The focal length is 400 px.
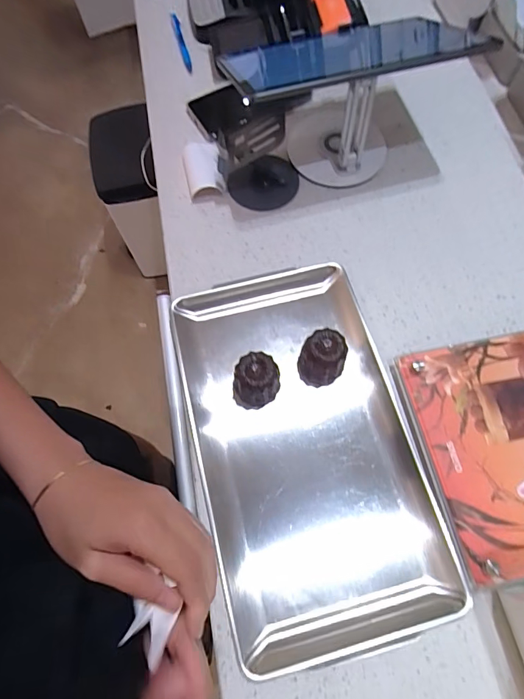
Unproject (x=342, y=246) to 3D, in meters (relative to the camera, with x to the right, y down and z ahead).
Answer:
(0.094, -0.120, 0.467)

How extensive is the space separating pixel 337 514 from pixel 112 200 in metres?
0.965

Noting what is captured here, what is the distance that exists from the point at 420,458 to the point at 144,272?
1.125m

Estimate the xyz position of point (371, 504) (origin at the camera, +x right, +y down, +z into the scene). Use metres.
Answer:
(0.102, 0.144, 0.371)

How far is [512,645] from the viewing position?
330 mm

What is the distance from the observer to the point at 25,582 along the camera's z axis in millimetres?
287

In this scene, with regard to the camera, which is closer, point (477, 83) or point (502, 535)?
point (502, 535)

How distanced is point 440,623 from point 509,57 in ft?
2.210

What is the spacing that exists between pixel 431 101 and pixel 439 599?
23.85 inches

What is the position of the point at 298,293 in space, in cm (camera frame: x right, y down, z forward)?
(4.0, -6.1, 43.4)

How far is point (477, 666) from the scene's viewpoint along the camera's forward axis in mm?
328

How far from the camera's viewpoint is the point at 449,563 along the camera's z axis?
0.341 m

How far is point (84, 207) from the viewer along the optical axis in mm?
1462

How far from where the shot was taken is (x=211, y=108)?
567mm

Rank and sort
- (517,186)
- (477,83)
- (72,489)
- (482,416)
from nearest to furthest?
(72,489) → (482,416) → (517,186) → (477,83)

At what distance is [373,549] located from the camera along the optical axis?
0.351 metres

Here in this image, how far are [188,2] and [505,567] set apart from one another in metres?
0.884

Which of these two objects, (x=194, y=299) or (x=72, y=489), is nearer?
(x=72, y=489)

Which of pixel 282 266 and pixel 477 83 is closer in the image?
pixel 282 266

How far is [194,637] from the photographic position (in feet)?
0.719

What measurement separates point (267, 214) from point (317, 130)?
143mm

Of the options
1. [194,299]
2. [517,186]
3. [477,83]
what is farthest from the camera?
[477,83]

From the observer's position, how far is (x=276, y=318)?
430 mm
